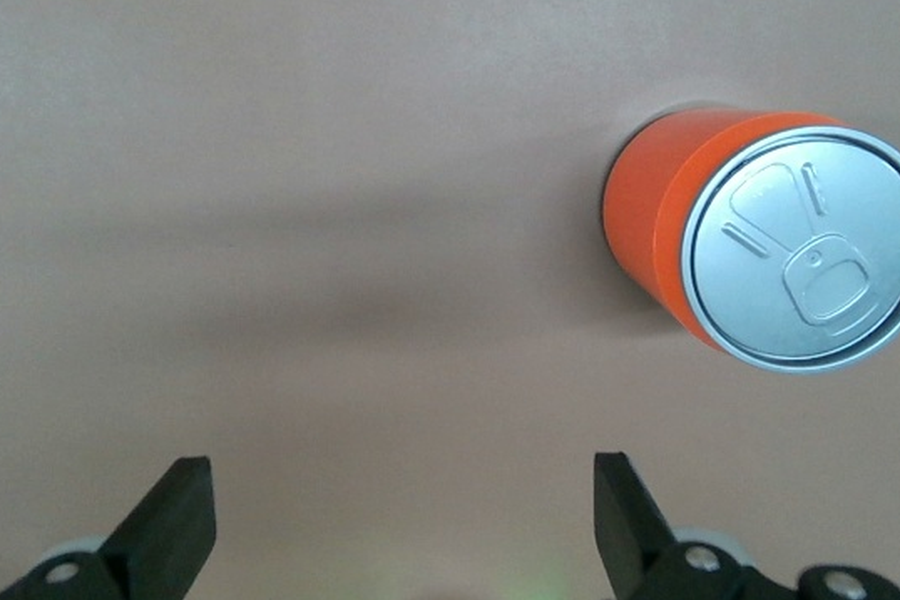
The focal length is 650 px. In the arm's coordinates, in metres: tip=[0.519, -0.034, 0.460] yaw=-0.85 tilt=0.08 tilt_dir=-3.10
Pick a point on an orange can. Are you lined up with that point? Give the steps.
Orange can: pixel (780, 229)
Where the gripper would land: (456, 203)
Error right in the picture ≈ 0.213 m
Error up in the picture ≈ 0.010 m, after correcting for the viewing angle (in raw pixels, the point is below the landing spot)
Picture right, in the arm's axes = (cos(yaw), sin(yaw)) = (cos(-0.85), sin(-0.85)) = (0.660, -0.751)
Picture up, in the arm's axes = (-sin(yaw), cos(yaw)) = (0.751, 0.660)
Move = error right · picture right + error up · picture up = 0.213 · (0.660, -0.751) + 0.010 · (0.751, 0.660) = (0.148, -0.153) m
Target = tip + move = (0.519, -0.034) + (0.148, -0.153) = (0.667, -0.187) m
Length of the move = √(0.148² + (-0.153)²) = 0.213 m
Lined up (within 0.02 m)? 0.213 ≥ 0.02, so no
